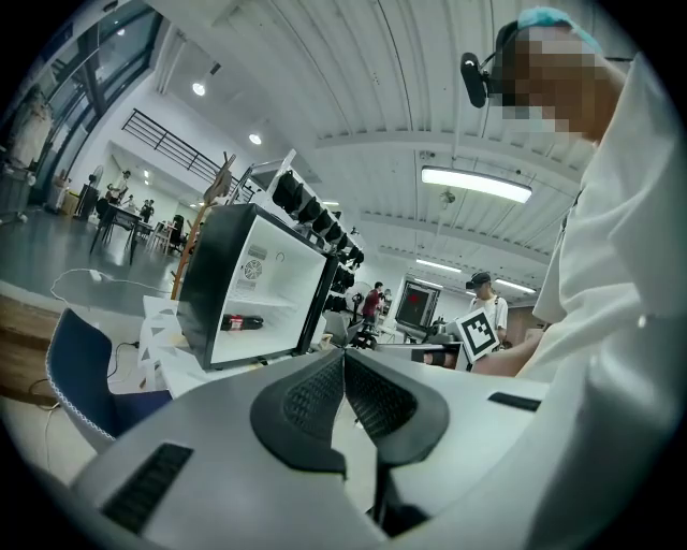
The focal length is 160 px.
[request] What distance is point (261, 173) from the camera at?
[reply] 119.3 centimetres.
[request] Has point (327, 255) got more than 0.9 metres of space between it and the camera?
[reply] No.
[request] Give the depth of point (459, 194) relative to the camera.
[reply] 188.3 centimetres.
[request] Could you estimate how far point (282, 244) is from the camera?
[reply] 61.7 centimetres.
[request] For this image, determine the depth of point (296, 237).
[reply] 50.1 centimetres.
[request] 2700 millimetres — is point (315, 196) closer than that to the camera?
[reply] Yes.
